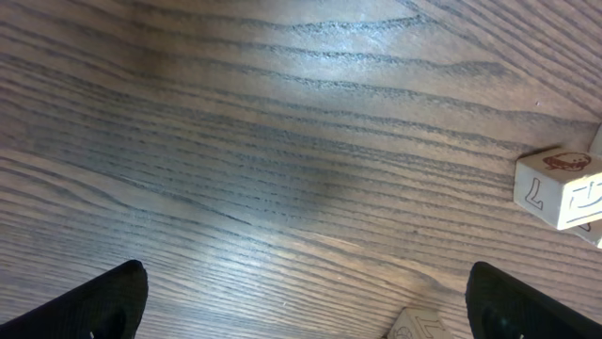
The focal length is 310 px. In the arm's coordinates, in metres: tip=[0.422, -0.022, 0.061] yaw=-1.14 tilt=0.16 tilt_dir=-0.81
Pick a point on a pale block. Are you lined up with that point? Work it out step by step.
Pale block: at (559, 173)
Spot straight below the gripper: (280, 184)
Error right in the picture ≈ 0.138 m
Error up in the picture ≈ 0.009 m
Picture right, in the arm's axes = (cos(yaw), sin(yaw)) = (cos(-1.14), sin(-1.14)) = (0.418, -0.909)
Picture up, in the arm's axes = (-sin(yaw), cos(yaw)) = (0.909, 0.418)
Move = error right × picture right + error up × picture up = 0.138 × (0.418, -0.909) + 0.009 × (0.909, 0.418) = (0.066, -0.122) m
Target = tip + move = (0.422, -0.022) + (0.066, -0.122) = (0.488, -0.144) m
Length of the move = √(0.066² + (-0.122)²) = 0.139 m
Lined up (within 0.02 m)? 0.139 ≥ 0.02, so no
